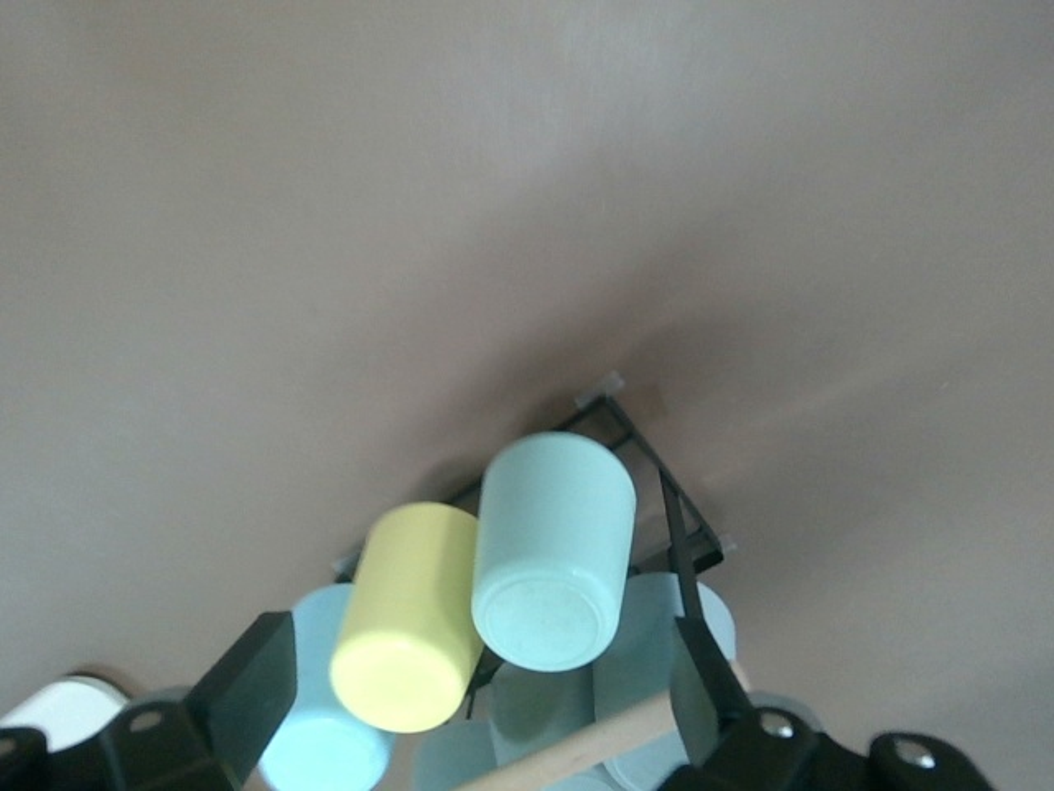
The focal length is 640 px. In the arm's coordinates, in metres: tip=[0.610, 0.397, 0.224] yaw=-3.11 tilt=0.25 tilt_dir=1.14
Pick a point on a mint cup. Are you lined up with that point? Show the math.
Mint cup: at (552, 552)
Going straight down, the gripper lands at: (535, 438)
Error right in the picture ≈ 0.011 m
Error up in the picture ≈ -0.023 m
Picture right, in the arm's axes = (cos(yaw), sin(yaw)) = (cos(-3.11), sin(-3.11)) = (-1.000, -0.032)
Picture up, in the arm's axes = (-sin(yaw), cos(yaw)) = (0.032, -1.000)
Move = error right × picture right + error up × picture up = 0.011 × (-1.000, -0.032) + (-0.023) × (0.032, -1.000) = (-0.012, 0.023) m
New position = tip + move = (0.610, 0.397) + (-0.012, 0.023) = (0.598, 0.420) m
Distance to move = √((-0.012)² + 0.023²) = 0.026 m
Lined up (within 0.02 m)? 0.026 ≥ 0.02, so no
